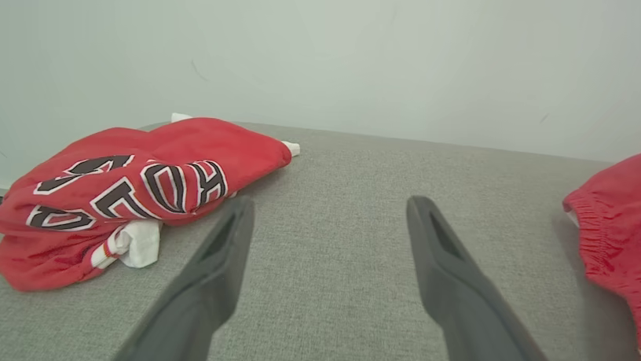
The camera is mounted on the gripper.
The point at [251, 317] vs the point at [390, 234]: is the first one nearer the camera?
Yep
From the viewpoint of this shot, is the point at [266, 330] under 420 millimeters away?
Yep
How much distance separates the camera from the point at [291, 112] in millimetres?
647 millimeters
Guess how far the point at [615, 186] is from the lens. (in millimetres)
297 millimeters
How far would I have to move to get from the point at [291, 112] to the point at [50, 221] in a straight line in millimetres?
444 millimeters
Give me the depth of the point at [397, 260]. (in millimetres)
266 millimeters
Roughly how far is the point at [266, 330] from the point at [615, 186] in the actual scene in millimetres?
288 millimeters
